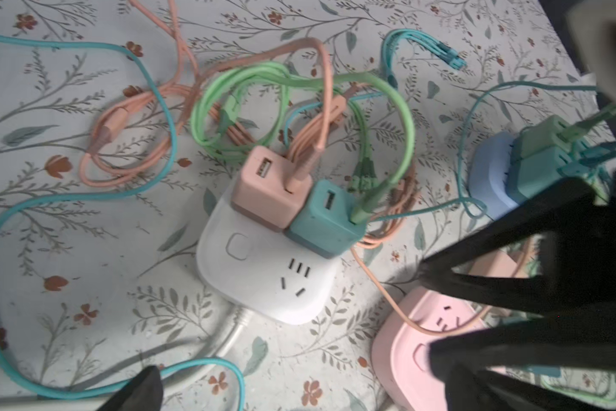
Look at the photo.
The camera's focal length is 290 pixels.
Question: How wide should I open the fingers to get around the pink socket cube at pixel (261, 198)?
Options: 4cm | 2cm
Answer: 4cm

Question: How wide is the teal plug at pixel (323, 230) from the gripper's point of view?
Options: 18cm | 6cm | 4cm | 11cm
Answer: 4cm

